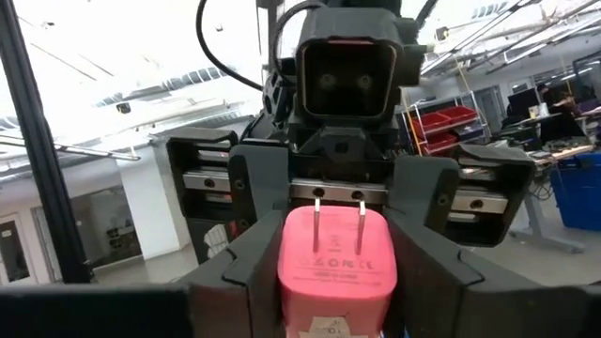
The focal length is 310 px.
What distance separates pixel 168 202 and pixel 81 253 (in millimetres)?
5135

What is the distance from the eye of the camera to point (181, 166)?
16.8cm

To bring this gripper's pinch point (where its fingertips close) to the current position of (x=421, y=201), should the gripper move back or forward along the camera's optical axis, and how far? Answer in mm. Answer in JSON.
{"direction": "forward", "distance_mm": 30}

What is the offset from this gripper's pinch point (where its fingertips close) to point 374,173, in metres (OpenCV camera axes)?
(0.029, -0.017, 0.054)

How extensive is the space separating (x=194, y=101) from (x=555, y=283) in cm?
448.4

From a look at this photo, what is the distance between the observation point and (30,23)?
280.0cm

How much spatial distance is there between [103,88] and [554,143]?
6.39 metres

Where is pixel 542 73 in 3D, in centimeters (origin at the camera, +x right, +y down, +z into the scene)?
(431.9, -174.4, 534.7)

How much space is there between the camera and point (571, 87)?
5084mm

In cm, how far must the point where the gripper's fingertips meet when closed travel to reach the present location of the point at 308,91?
8.2

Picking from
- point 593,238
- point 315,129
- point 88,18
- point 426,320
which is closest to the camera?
point 426,320

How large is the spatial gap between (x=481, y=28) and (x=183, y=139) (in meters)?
5.83

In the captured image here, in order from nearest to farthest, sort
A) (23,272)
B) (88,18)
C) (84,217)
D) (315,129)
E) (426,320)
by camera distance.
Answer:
1. (426,320)
2. (315,129)
3. (88,18)
4. (23,272)
5. (84,217)

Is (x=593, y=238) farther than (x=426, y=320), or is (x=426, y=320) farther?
(x=593, y=238)

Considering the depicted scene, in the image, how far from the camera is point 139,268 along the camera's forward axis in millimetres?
5094

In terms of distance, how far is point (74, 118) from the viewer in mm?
4046

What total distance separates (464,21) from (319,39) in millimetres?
5540

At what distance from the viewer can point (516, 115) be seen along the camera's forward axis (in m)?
4.91

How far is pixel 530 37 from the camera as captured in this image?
5.15m

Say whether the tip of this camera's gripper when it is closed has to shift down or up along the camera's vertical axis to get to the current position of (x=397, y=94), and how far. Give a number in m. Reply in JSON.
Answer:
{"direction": "up", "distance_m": 0.059}

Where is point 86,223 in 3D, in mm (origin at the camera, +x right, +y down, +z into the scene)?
(-3713, 916, 5179)

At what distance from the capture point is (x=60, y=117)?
3932 mm

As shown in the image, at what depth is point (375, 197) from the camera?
156 mm

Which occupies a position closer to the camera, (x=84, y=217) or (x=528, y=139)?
(x=528, y=139)

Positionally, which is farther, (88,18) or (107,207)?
(107,207)

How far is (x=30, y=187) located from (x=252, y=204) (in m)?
6.13

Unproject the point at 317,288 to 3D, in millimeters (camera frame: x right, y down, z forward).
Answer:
(4, 32, 81)
